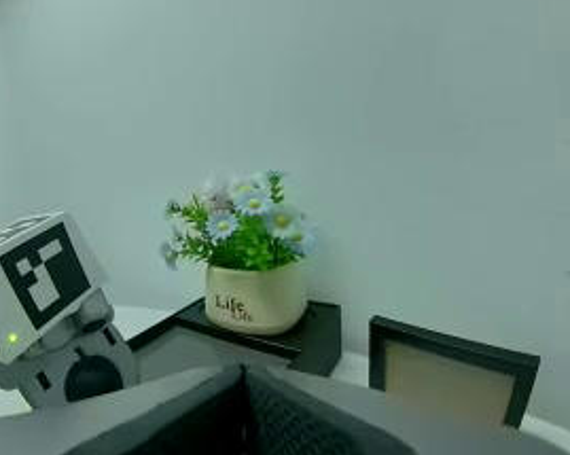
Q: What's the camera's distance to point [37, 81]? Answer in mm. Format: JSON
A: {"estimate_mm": 813}
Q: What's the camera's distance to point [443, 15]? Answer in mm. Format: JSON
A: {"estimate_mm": 298}
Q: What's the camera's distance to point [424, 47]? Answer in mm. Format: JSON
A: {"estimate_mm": 318}
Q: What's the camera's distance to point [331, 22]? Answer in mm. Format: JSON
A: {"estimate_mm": 360}
